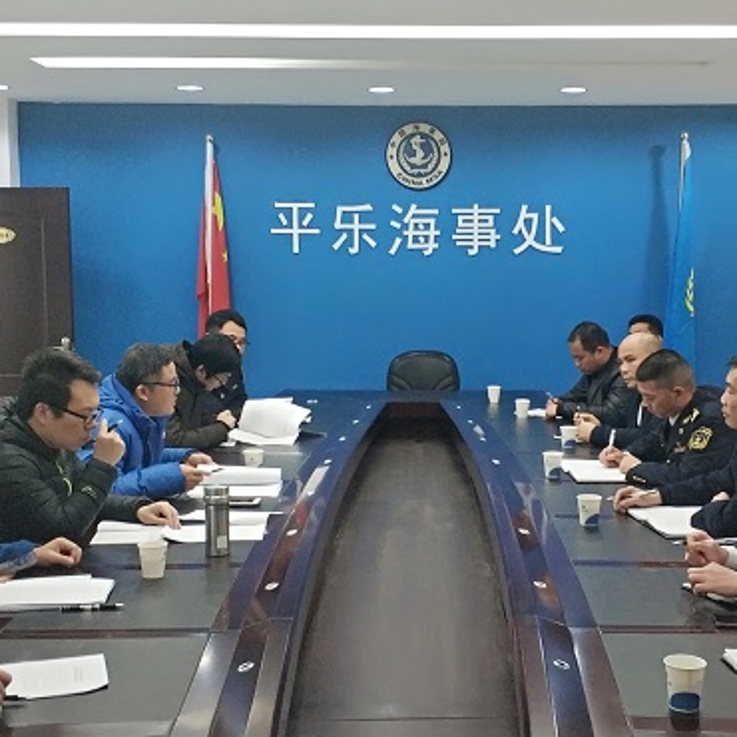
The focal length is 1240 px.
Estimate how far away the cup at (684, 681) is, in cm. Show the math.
Opposite edges: (685, 653), (685, 715)
Real span ≈ 11.1 cm
Span in the image = 715 − 653 = 62 px
Depth = focal length × real span / span in the image = 1240 × 11.1 / 62 = 222.0 cm
